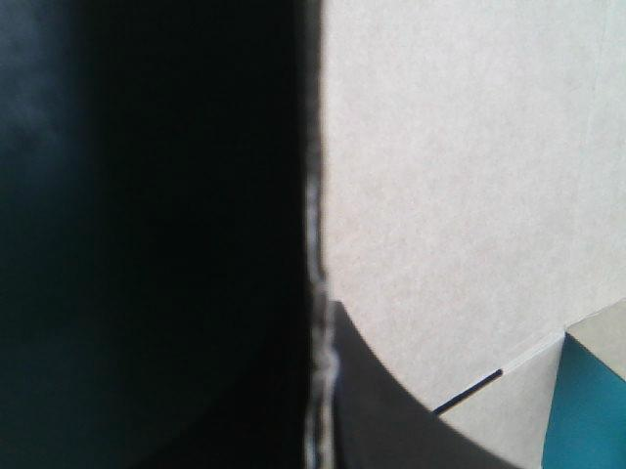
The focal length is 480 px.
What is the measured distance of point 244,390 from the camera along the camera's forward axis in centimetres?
7.9

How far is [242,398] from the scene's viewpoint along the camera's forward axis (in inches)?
2.99

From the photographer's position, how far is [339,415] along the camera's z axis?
0.071 metres

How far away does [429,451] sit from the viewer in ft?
0.199

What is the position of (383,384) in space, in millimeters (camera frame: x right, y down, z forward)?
(12, 29, 80)

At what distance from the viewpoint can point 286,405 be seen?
0.243 feet

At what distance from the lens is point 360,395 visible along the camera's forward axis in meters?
0.076

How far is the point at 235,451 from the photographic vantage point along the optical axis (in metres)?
0.061

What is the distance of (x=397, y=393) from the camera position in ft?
0.254

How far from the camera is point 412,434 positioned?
6.5 cm

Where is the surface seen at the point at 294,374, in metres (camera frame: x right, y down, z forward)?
(-0.003, 0.029, 0.084)

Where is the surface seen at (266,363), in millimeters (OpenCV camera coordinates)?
(-8, 28, 87)
